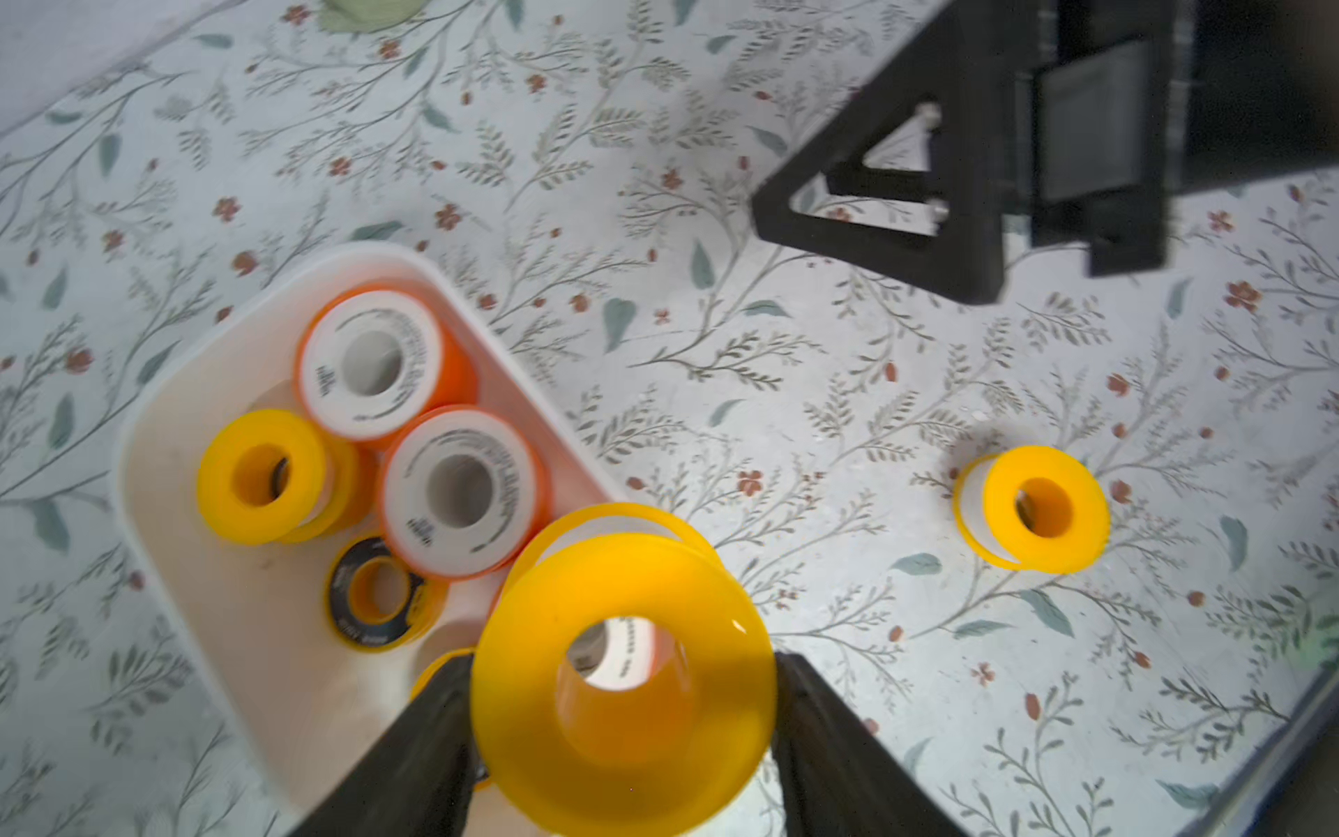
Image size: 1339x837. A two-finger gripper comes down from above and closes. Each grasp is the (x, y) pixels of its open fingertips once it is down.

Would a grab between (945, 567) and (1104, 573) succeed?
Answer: No

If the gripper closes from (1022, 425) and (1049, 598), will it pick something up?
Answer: Yes

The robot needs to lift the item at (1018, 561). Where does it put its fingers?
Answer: [[1004, 430], [1035, 593]]

